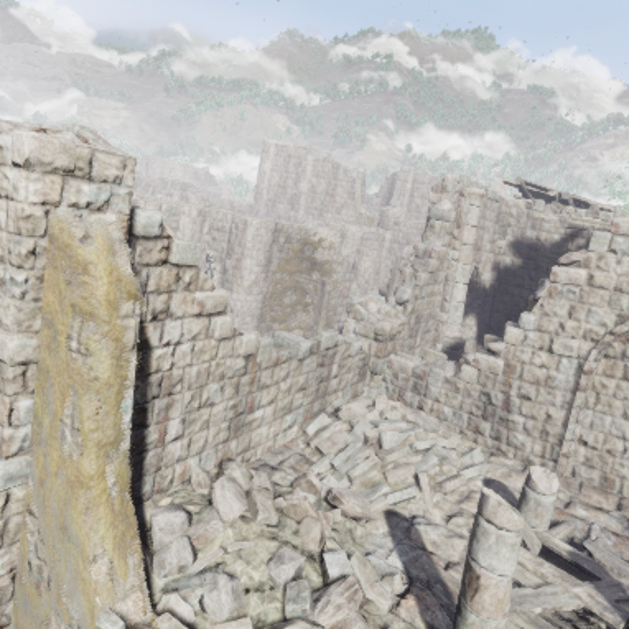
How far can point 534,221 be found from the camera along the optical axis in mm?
21382

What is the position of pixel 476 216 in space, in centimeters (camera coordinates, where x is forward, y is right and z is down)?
(1737, 554, -340)

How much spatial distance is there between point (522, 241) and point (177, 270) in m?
17.7

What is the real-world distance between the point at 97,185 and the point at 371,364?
32.1 ft

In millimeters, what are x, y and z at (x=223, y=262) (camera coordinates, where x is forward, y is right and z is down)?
(24367, -4153, -2529)

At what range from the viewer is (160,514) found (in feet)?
26.2

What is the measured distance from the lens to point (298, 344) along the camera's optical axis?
11.4 metres

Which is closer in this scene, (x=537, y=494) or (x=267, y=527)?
(x=267, y=527)

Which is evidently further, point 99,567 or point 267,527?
point 267,527

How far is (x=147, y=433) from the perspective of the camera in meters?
8.46

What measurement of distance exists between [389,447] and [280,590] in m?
4.63

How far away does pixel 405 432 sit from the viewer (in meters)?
11.9

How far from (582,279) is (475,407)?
410cm

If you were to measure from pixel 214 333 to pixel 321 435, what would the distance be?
4.03 meters

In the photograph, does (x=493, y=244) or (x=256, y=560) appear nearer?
(x=256, y=560)

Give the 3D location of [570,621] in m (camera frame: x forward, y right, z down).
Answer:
(7.90, 3.63, 4.25)

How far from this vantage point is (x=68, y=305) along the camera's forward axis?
5.99 meters

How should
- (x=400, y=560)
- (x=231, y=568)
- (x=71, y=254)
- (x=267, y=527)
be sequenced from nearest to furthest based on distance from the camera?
(x=71, y=254)
(x=231, y=568)
(x=267, y=527)
(x=400, y=560)

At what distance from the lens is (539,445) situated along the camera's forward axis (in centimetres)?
1260

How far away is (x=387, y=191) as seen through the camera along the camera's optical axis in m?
51.9

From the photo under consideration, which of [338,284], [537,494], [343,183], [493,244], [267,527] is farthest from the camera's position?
[343,183]

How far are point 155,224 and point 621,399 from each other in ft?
34.5

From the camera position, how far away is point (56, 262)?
604cm
